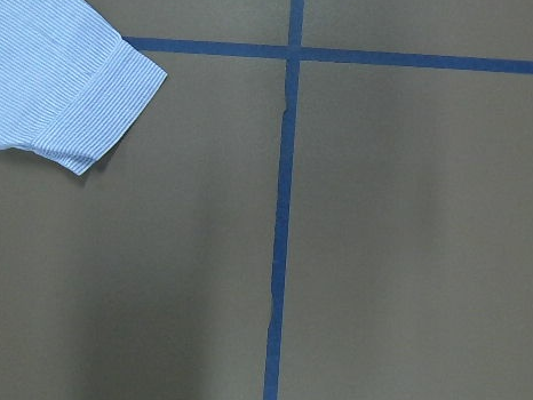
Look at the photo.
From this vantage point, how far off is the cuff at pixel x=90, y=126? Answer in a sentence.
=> The cuff at pixel x=90, y=126 sits about 15.2 inches away.
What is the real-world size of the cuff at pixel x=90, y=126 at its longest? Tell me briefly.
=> 4.0 inches end to end.
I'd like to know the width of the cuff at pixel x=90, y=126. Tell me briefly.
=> Approximately 1.7 inches.
